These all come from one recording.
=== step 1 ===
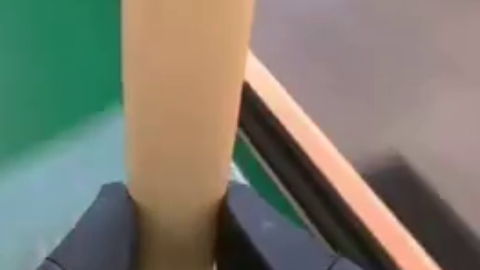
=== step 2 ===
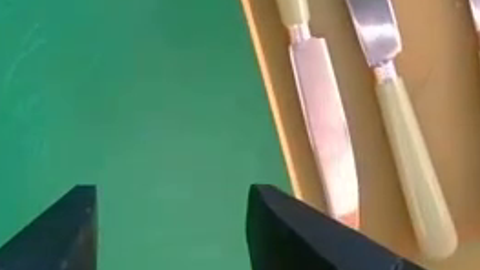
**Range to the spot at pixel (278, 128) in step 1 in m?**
0.393 m.

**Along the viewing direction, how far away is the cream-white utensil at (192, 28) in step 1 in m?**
0.084 m.

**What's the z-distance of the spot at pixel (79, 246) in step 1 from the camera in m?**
0.077 m.

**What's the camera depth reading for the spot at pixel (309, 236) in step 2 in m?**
0.088 m.

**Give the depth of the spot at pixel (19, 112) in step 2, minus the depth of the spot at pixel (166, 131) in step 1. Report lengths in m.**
0.205 m.

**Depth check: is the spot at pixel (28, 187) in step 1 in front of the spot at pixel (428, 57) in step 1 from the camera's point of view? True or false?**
True.

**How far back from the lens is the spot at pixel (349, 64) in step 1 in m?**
1.483 m.

